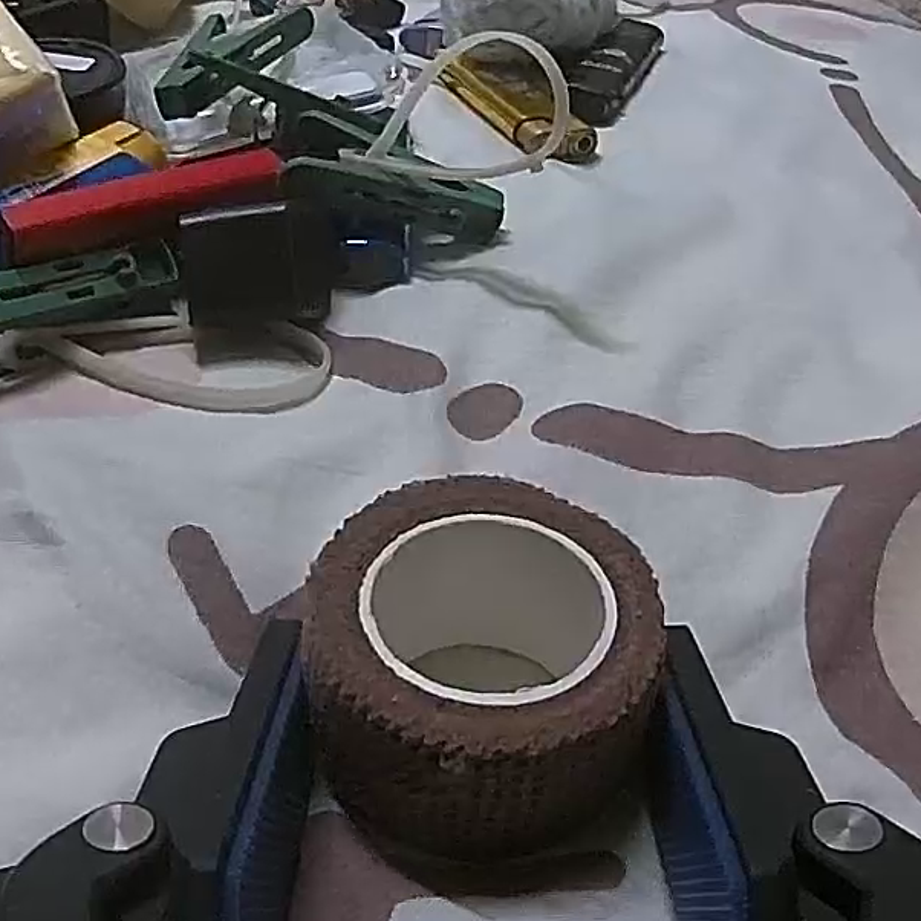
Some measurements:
estimated width of the brown tape roll at [484, 631]: 4 cm
depth reading for the brown tape roll at [484, 631]: 12 cm
